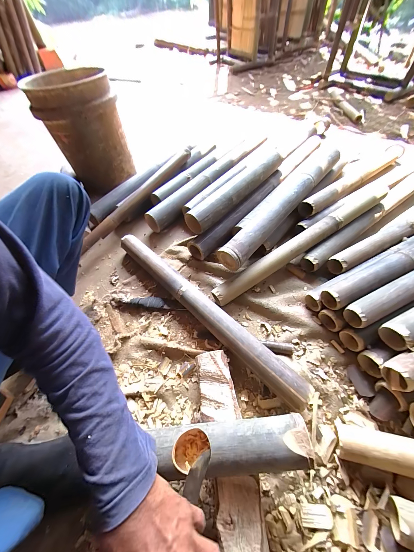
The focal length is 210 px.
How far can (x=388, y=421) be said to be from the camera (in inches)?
16.34

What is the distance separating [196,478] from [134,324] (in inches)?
14.68

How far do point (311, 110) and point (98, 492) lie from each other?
2.375 meters

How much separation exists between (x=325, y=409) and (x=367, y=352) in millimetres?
151

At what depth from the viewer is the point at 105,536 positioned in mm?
204

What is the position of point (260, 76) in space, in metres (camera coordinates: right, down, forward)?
(0.535, -1.985, 2.071)

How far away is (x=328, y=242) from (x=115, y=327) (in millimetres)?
659

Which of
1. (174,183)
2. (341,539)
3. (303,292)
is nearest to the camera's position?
(341,539)

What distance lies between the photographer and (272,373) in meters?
0.419

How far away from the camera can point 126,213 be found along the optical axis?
74.3 centimetres

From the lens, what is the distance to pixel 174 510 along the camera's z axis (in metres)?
0.235

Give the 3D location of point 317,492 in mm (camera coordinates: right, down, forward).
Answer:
(195, 381, 366)

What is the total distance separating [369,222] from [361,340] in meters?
0.421

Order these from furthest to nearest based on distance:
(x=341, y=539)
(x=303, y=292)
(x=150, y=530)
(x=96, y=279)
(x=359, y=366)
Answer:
(x=96, y=279)
(x=303, y=292)
(x=359, y=366)
(x=341, y=539)
(x=150, y=530)

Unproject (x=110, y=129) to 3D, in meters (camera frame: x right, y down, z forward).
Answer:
(-0.362, -0.549, 0.783)

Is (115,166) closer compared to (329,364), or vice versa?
(329,364)

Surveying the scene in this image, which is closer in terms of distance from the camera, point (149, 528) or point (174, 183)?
point (149, 528)

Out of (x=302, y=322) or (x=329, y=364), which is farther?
(x=302, y=322)

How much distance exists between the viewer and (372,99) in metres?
1.691

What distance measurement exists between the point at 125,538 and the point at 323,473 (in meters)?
0.359

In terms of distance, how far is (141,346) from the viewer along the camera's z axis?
20.94 inches

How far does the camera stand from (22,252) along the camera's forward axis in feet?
0.683

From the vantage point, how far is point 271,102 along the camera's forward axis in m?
1.851
